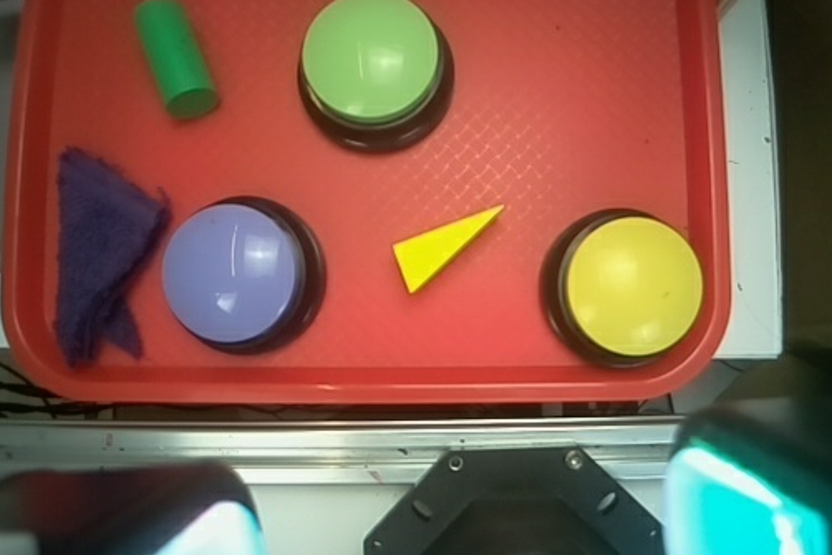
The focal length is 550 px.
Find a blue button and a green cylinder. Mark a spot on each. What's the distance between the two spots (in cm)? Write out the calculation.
Blue button: at (239, 272), depth ≈ 25.6 cm
Green cylinder: at (174, 57), depth ≈ 27.2 cm
Offset across the image ≈ 12.0 cm
Depth offset = 27.2 - 25.6 = 1.6 cm
Straight-line distance = sqrt(offset across the image^2 + depth offset^2) = sqrt(12.0^2 + 1.6^2) = 12.1 cm
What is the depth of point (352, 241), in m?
0.29
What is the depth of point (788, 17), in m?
0.31
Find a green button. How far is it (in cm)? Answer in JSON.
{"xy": [373, 67], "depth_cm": 26.3}
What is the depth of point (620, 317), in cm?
26.8
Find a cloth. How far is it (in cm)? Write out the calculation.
Pixel: (100, 255)
Edge pixels: (111, 342), (114, 167)
Size in the image = sqrt((114 - 111)^2 + (342 - 167)^2) = 175 px
Actual size ≈ 9.5 cm
Depth = focal length * actual size / size in the image = 550 * 9.5 / 175 = 29.9 cm
